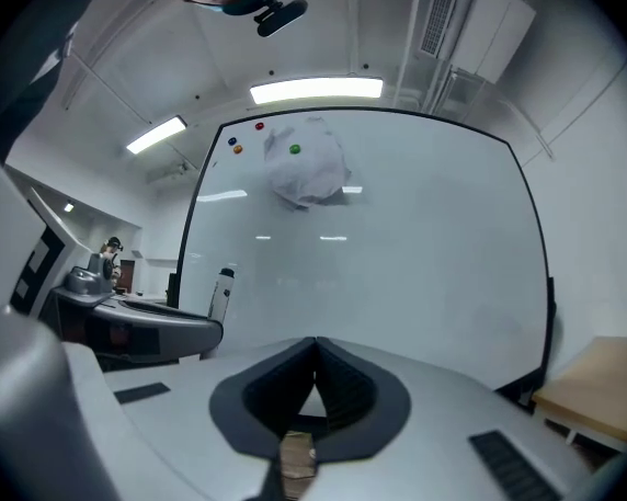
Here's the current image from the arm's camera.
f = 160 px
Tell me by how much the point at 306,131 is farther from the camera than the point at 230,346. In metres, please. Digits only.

0.111

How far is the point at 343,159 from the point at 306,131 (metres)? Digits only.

0.203

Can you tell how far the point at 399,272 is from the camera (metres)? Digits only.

0.333

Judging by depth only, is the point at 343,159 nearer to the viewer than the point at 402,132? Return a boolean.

true

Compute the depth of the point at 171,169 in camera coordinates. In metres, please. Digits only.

2.449

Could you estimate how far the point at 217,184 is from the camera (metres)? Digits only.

0.448

